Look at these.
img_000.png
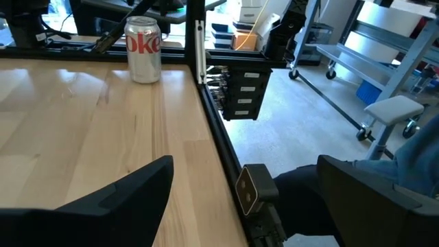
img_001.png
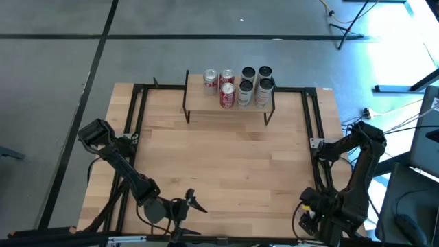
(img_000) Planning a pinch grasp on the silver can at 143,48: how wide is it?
6.3 cm
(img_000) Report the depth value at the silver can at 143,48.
42.2 cm
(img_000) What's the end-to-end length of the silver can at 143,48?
12.8 cm
